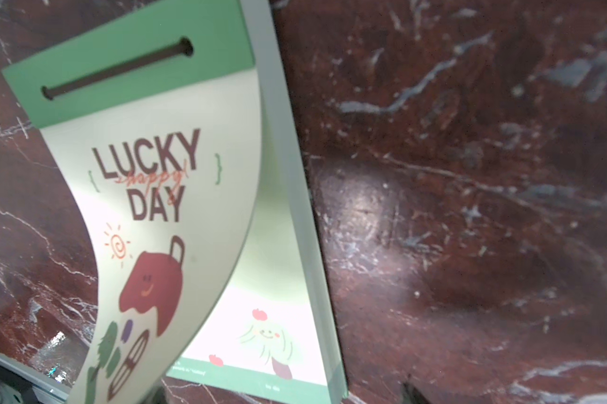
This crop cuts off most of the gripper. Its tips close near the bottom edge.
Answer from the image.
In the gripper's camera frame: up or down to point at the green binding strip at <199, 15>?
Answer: up
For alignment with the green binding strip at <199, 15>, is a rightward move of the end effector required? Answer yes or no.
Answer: no
